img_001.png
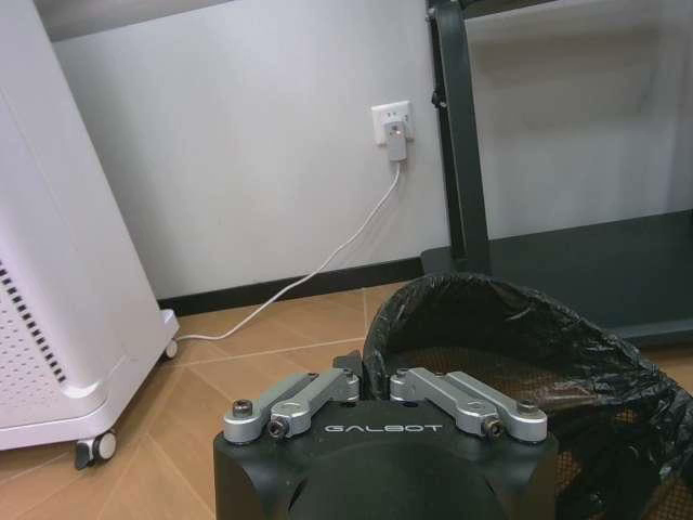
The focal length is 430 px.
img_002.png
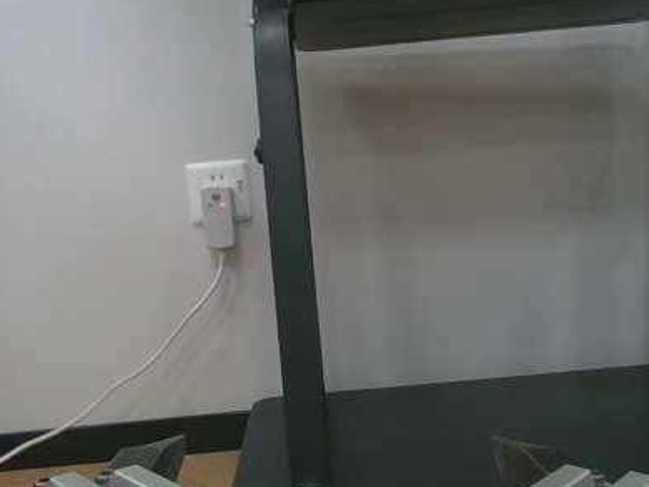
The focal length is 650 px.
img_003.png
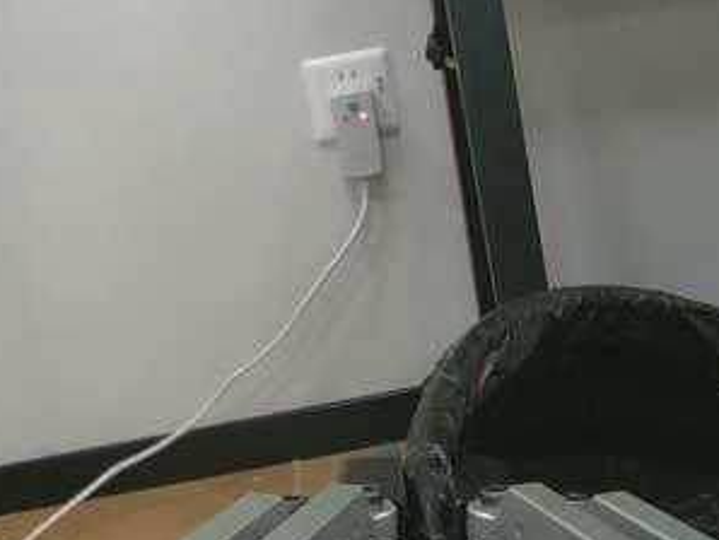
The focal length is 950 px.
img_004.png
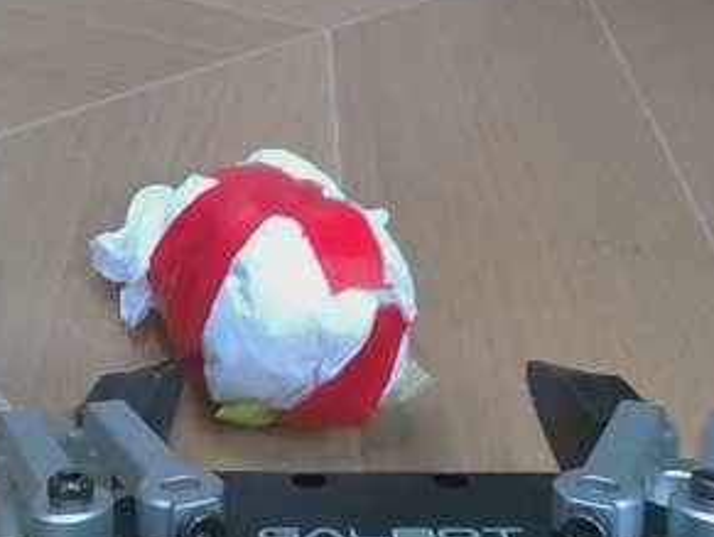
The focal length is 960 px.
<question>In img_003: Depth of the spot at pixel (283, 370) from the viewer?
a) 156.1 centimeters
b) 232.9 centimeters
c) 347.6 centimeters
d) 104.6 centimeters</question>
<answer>d)</answer>
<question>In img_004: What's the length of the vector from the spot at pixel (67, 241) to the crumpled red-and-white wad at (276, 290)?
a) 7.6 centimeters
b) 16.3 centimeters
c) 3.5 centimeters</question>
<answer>a)</answer>
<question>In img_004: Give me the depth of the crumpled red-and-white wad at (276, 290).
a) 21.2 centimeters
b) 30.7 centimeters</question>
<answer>a)</answer>
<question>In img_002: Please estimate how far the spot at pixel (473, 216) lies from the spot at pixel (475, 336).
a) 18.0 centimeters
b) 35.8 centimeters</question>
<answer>a)</answer>
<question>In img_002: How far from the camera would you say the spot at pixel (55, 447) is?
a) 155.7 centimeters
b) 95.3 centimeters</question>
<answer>b)</answer>
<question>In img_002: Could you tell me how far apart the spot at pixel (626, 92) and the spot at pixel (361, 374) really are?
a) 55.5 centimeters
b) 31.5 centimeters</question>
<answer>a)</answer>
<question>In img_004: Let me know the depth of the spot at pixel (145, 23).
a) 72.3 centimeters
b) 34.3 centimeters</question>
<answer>b)</answer>
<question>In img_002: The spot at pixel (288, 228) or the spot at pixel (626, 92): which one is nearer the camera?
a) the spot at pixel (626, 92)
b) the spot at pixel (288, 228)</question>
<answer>b)</answer>
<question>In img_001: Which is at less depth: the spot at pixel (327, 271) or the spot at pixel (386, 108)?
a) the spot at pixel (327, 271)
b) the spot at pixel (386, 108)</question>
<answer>b)</answer>
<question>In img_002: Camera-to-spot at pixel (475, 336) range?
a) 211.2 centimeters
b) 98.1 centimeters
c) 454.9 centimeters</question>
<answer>b)</answer>
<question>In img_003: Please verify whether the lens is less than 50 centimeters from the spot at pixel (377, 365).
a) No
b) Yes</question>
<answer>a)</answer>
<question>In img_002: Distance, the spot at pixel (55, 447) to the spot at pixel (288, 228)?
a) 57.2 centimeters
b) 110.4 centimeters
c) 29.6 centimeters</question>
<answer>a)</answer>
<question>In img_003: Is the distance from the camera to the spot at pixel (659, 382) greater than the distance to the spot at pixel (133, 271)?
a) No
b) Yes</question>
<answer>a)</answer>
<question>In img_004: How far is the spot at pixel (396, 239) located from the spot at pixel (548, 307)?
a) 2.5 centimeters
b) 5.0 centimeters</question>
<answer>b)</answer>
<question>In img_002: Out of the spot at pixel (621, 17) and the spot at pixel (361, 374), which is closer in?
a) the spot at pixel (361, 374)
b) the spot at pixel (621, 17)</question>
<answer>b)</answer>
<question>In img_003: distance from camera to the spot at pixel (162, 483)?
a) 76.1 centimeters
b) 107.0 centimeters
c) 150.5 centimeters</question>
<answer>b)</answer>
